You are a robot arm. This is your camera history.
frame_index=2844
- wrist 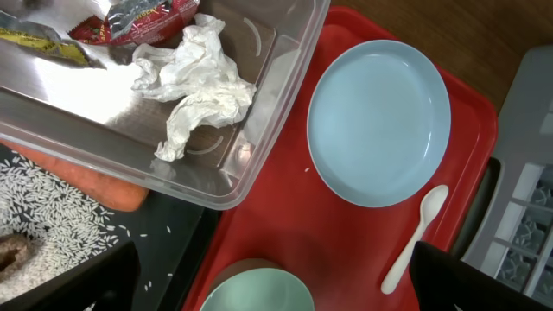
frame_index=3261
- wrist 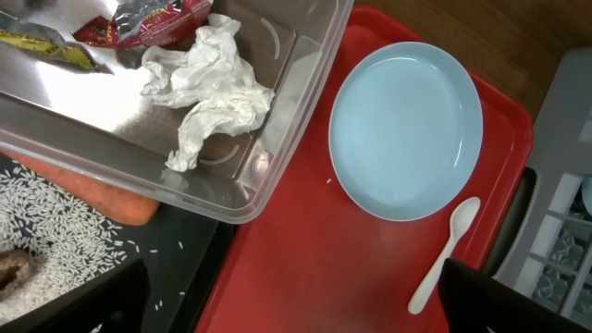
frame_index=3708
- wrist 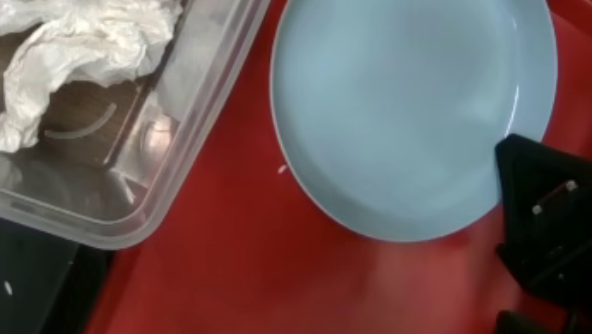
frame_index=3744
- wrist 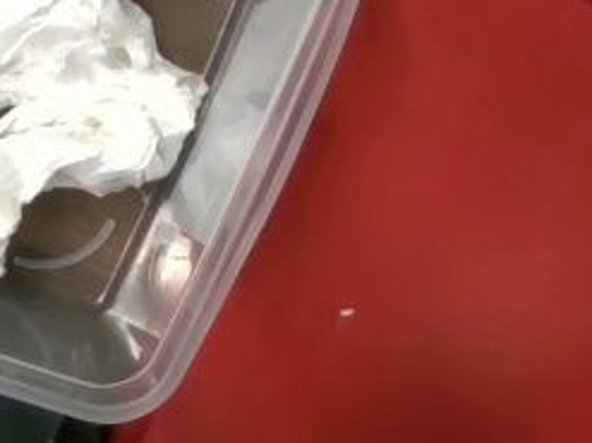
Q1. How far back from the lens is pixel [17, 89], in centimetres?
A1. 24.0 cm

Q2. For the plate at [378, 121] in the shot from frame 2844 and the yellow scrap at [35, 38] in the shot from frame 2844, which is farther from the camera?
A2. the plate

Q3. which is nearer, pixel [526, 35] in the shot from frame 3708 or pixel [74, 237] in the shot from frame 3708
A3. pixel [74, 237] in the shot from frame 3708

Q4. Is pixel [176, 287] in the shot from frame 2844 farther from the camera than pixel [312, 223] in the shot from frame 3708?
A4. no

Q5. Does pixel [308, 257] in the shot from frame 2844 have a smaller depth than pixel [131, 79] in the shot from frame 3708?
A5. no

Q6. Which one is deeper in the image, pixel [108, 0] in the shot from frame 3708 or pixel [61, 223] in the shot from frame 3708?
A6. pixel [108, 0] in the shot from frame 3708

